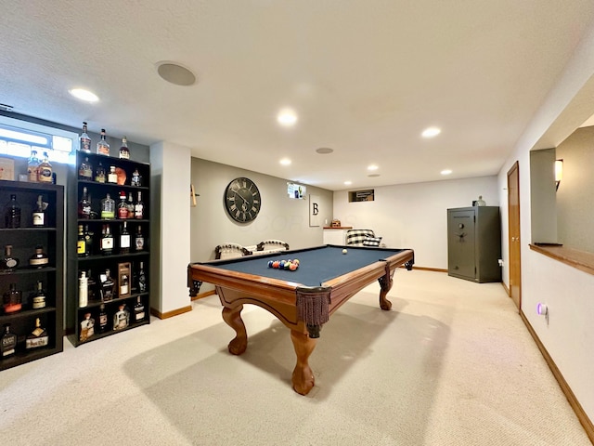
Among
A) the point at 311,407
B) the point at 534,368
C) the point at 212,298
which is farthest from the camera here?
the point at 212,298

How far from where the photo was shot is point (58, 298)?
2221mm

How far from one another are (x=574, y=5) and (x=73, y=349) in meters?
4.21

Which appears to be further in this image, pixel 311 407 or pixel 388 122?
pixel 388 122

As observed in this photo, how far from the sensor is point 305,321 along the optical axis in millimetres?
1404

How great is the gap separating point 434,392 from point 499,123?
2574 mm

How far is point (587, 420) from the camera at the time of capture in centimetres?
132

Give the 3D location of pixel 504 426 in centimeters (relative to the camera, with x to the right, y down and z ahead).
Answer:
(118, 115, 135)

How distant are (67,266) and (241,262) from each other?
1.88 meters

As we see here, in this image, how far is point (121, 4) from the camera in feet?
3.65

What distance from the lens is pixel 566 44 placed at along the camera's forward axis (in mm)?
1366

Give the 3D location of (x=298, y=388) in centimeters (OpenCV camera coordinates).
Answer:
(1, 113, 163)

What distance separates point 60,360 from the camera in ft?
6.73

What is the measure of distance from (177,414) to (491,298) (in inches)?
167

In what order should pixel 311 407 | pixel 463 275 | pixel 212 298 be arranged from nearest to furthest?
pixel 311 407 → pixel 212 298 → pixel 463 275

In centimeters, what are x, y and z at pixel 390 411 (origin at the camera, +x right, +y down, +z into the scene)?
(57, 116, 147)

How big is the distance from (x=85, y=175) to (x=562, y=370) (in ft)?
14.4

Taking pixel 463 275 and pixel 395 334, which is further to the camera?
pixel 463 275

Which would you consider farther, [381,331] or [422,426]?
[381,331]

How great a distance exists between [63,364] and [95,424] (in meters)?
0.99

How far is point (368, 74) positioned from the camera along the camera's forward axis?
1.63 metres

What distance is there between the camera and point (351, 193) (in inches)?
277

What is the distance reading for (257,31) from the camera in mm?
1268
